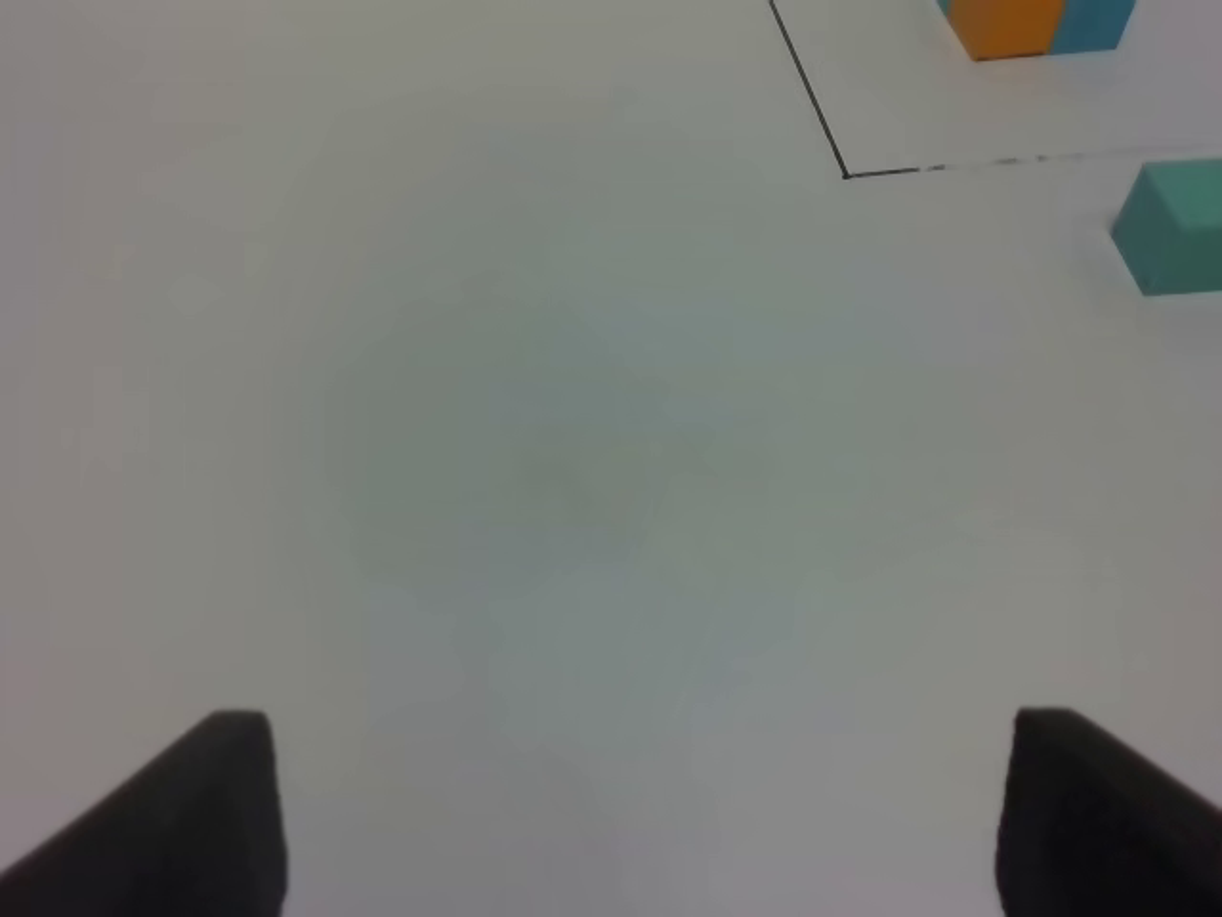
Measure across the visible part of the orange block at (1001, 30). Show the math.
Real span ≈ 4.6 cm
Opposite edges: (957, 30), (1054, 30)
Span in pixels = 1054 - 957 = 97 px
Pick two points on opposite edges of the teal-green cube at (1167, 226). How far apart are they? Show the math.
Real span ≈ 5.3 cm
Opposite edges: (1167, 163), (1167, 293)
Span in pixels = 293 - 163 = 130 px
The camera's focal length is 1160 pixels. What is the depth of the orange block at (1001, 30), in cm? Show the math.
Distance from the camera = focal length * real span / span in pixels = 1160 * 4.6 / 97 = 55.0 cm
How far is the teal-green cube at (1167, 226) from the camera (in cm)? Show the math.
Distance from the camera = focal length * real span / span in pixels = 1160 * 5.3 / 130 = 47.3 cm
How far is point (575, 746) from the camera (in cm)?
37.2
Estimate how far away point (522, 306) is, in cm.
48.6
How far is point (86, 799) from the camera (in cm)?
36.3
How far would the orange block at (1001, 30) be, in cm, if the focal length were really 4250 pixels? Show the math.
Distance from the camera = focal length * real span / span in pixels = 4250 * 4.6 / 97 = 201.5 cm
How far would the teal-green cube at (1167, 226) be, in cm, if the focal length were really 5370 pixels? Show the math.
Distance from the camera = focal length * real span / span in pixels = 5370 * 5.3 / 130 = 218.9 cm
